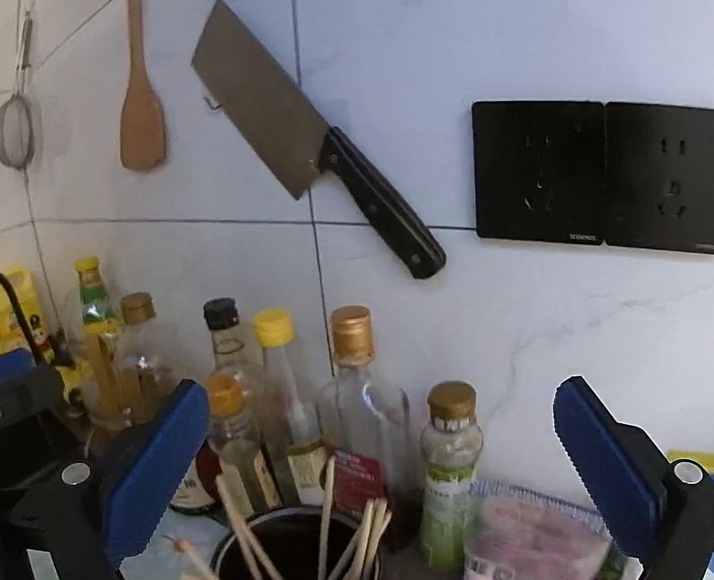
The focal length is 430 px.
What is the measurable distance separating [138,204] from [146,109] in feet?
0.407

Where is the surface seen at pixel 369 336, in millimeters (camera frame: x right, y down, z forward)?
(9, 34, 316)

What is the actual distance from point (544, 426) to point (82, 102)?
693 mm

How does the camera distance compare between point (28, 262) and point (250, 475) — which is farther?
point (28, 262)

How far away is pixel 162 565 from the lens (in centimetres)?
35.7

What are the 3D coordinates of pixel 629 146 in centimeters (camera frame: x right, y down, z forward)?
(16.1, -8.3, 20.6)

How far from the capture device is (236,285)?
0.427m

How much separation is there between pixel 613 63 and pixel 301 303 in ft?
1.035

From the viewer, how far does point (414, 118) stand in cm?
27.6

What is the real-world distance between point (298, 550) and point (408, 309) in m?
0.201

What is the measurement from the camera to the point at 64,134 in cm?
54.5

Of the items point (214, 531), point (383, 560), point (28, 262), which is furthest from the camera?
point (28, 262)

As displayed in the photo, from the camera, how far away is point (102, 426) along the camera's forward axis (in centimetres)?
45.7

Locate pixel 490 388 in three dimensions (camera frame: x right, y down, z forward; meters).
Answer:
(0.105, 0.079, 0.323)

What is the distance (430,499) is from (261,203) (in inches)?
11.50

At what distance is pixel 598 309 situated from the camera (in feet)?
0.847

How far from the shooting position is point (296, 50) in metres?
0.300

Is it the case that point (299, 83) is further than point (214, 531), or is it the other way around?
point (214, 531)

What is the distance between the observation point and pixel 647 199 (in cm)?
21.2

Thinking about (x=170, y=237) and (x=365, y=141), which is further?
(x=170, y=237)

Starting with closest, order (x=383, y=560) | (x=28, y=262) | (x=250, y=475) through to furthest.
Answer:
(x=383, y=560) → (x=250, y=475) → (x=28, y=262)

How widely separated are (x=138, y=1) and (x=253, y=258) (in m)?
0.339

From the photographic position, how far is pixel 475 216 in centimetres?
27.5
